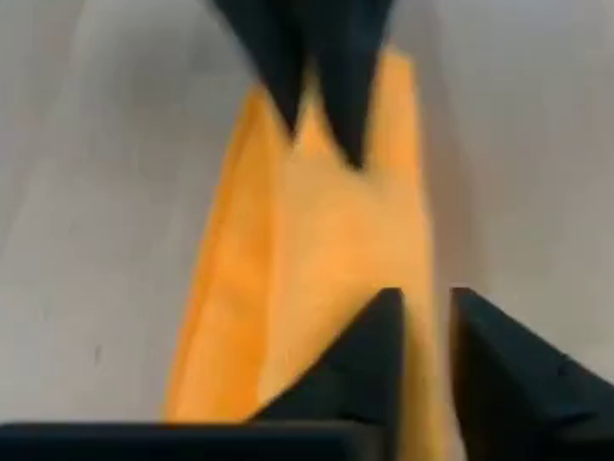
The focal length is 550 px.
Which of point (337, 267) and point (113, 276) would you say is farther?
point (113, 276)

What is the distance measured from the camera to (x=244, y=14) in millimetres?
159

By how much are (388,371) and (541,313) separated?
96 mm

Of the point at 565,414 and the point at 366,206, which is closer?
the point at 565,414

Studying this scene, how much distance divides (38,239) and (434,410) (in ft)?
0.42

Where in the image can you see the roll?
(417,381)

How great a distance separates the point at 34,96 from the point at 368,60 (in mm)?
126

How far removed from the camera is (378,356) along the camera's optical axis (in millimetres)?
75

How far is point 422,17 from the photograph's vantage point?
21.7cm

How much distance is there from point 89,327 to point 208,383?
0.04 m

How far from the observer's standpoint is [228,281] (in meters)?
0.16

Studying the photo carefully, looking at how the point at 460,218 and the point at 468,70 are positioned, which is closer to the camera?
the point at 460,218

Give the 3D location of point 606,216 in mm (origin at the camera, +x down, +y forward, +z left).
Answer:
(-4, 163, -94)

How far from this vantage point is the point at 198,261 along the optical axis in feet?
0.54

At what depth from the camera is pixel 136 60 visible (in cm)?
21.7

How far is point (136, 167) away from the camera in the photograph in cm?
18.9

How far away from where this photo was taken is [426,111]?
19.2 centimetres

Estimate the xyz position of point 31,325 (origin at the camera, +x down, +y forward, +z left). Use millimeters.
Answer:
(26, 162, 76)
